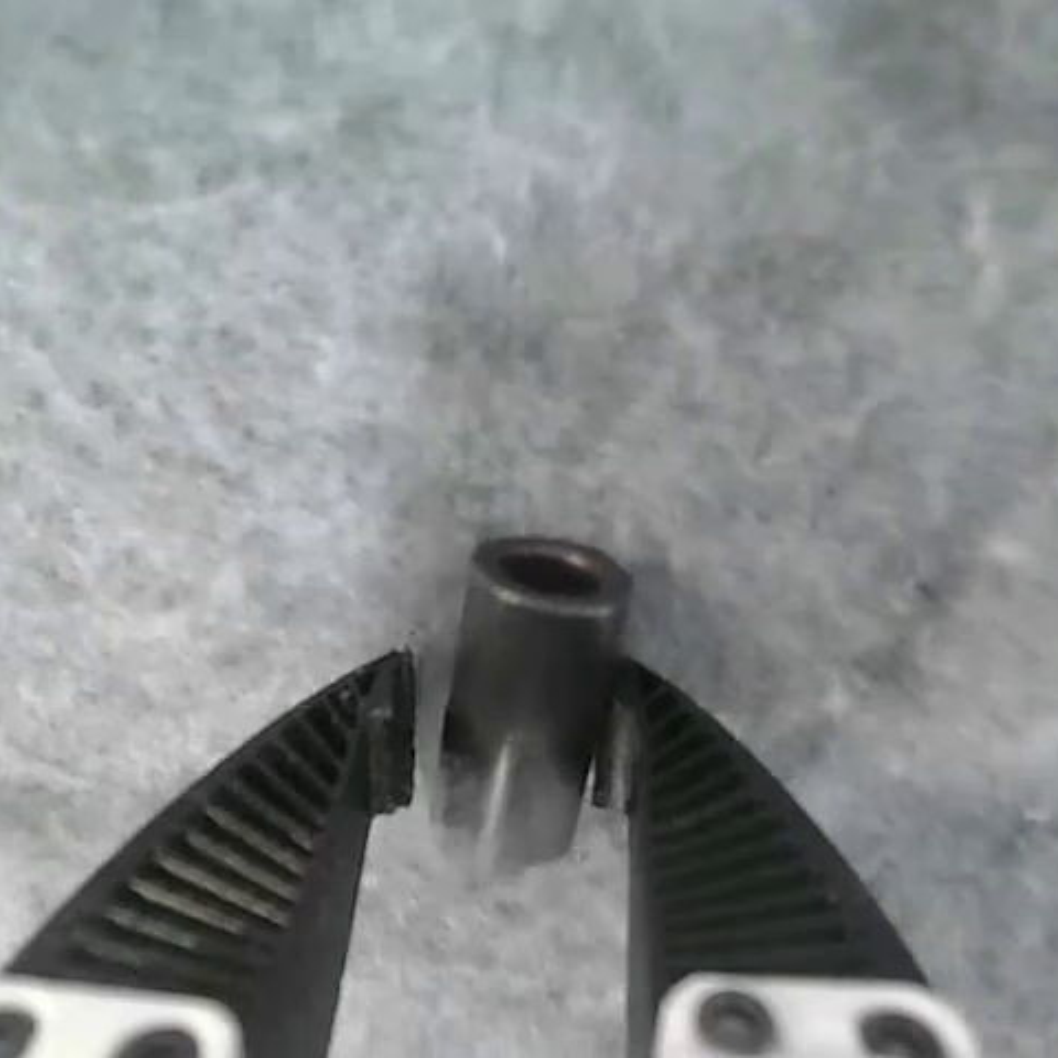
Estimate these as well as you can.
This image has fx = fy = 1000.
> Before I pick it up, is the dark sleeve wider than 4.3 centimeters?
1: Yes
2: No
2: No
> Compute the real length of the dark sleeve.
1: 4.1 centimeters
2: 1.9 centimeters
1: 4.1 centimeters
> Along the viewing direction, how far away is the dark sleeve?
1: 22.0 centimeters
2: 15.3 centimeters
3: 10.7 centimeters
3: 10.7 centimeters
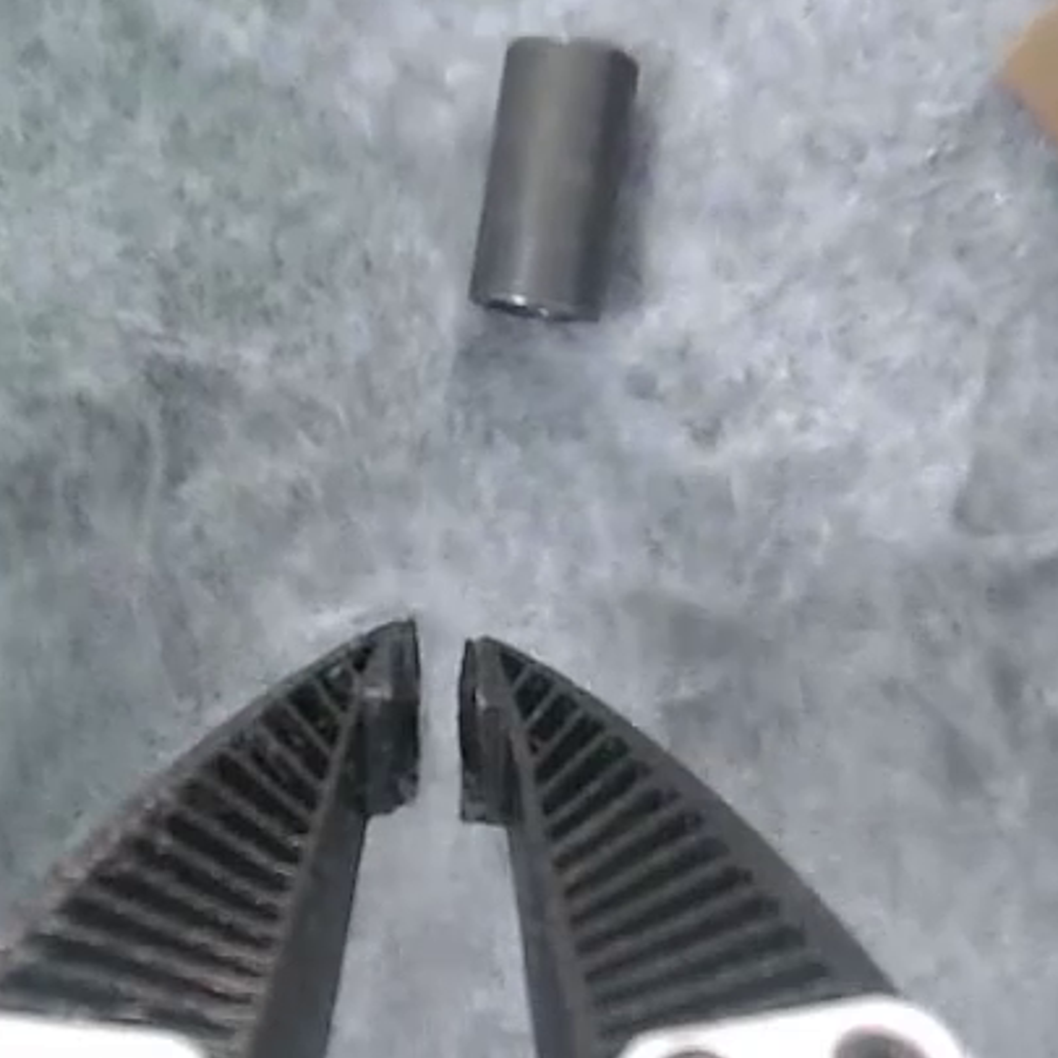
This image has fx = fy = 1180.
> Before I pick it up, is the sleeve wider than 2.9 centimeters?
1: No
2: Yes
1: No
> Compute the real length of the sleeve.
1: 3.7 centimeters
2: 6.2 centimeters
1: 3.7 centimeters
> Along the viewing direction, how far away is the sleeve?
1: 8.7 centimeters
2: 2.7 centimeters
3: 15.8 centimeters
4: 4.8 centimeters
3: 15.8 centimeters
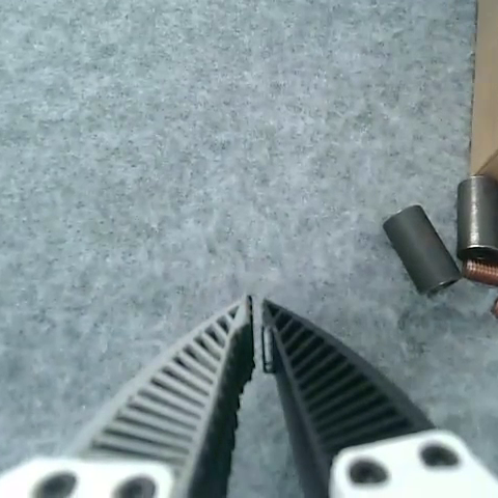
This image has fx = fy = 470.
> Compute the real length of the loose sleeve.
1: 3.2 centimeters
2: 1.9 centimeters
1: 3.2 centimeters
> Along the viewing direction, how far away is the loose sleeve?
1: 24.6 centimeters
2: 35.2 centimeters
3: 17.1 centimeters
3: 17.1 centimeters
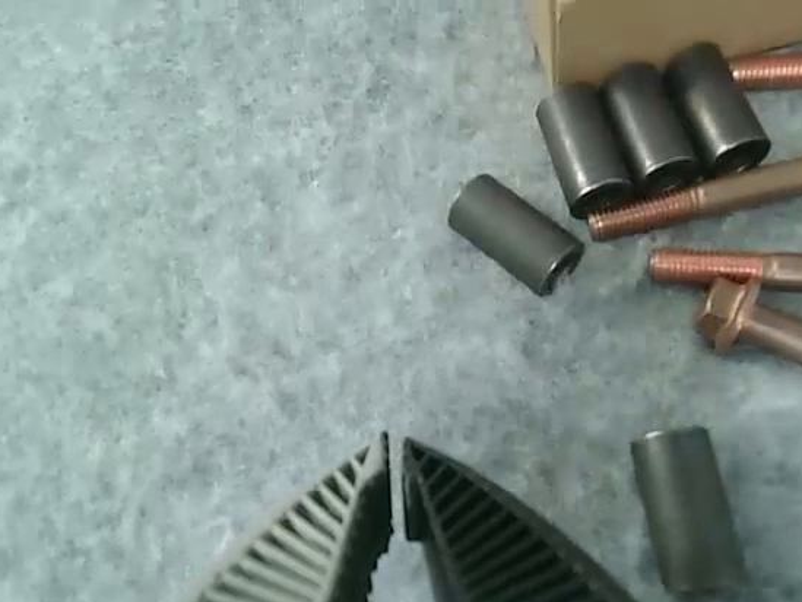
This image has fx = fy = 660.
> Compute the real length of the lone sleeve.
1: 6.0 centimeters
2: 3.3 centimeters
2: 3.3 centimeters
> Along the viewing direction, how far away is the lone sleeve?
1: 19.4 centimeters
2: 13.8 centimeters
2: 13.8 centimeters
